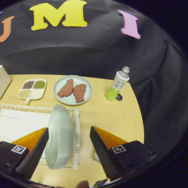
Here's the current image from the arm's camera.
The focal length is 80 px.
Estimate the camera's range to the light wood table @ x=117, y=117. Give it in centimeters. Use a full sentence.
The camera is separated from the light wood table @ x=117, y=117 by 39.7 cm.
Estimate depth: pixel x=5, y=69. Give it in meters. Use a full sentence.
From where the picture was taken, pixel x=5, y=69 is about 0.388 m away.
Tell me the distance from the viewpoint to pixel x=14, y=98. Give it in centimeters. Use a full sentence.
Pixel x=14, y=98 sits 31.7 cm from the camera.
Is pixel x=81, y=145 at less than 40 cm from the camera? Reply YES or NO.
YES
